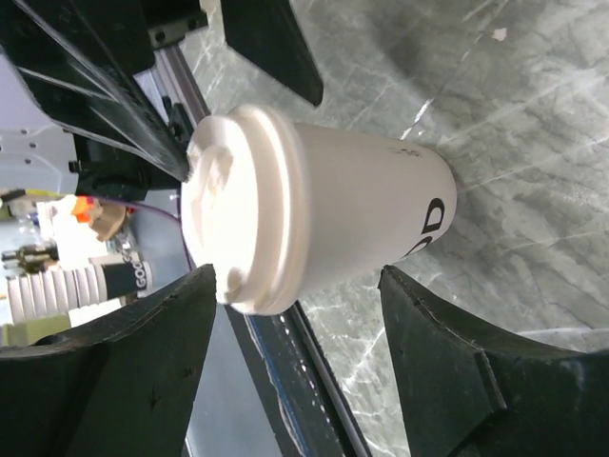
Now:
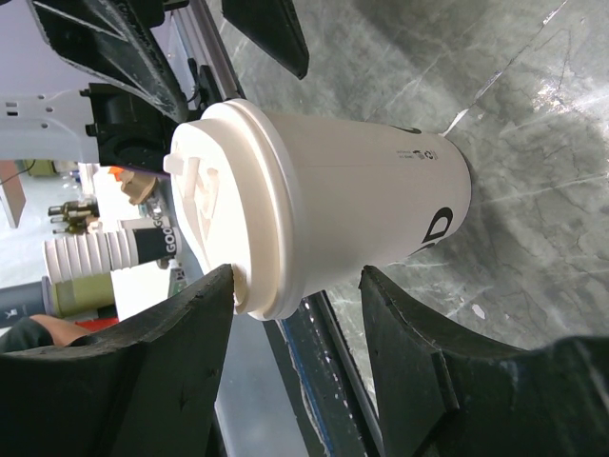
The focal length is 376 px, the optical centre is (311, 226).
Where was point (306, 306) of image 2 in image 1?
[281, 319]
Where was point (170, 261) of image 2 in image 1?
[140, 294]
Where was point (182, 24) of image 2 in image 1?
[155, 66]
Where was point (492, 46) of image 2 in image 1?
[426, 78]
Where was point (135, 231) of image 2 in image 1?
[104, 267]
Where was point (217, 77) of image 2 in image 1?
[190, 113]
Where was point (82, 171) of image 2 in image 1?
[41, 214]
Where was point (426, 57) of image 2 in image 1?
[376, 88]
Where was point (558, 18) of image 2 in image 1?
[469, 56]
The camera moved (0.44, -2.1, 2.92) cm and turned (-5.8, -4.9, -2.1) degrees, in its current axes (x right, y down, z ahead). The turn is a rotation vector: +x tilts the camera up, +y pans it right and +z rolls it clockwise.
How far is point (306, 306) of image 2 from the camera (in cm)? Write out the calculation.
In image 1: (281, 319)
Lens distortion: small
With the camera's turn undone = (281, 319) rotated by (5.8, 4.9, 2.1) degrees = (311, 279)
Shift in y = 279 − 306 = -27 px
Pixels from centre = 279 − 226 = 53 px
Depth = (focal length × move down − pixels from centre × move ahead) / shift = (376 × (-2.1) − 53 × 2.92) / (-27) = (-789.6 − 154.76) / (-27) = -944.36 / (-27) = 35.0 cm
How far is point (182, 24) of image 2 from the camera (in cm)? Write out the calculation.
In image 1: (155, 66)
Lens distortion: small
With the camera's turn undone = (155, 66) rotated by (5.8, 4.9, 2.1) degrees = (191, 20)
Shift in x = 191 − 182 = 9 px, too small to triangulate
Depth by eye ≈ 57.8 cm
